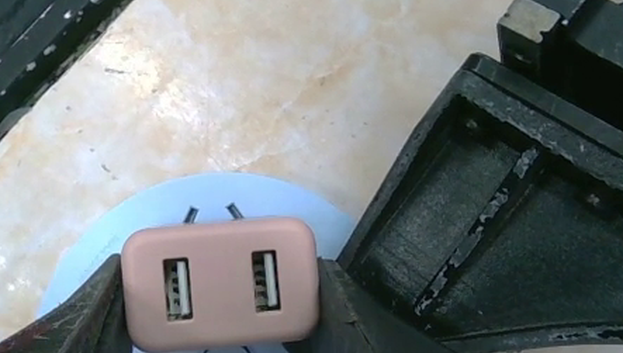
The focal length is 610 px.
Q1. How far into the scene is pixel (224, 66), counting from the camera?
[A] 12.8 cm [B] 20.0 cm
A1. B

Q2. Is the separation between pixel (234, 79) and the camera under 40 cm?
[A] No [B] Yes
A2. B

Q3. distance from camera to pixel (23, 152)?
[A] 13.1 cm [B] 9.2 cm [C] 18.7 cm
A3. C

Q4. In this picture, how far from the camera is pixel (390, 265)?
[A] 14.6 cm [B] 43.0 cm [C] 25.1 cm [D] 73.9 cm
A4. A

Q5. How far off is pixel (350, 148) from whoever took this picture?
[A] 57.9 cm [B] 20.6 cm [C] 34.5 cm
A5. B

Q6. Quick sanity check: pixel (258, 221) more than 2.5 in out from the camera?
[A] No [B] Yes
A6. B

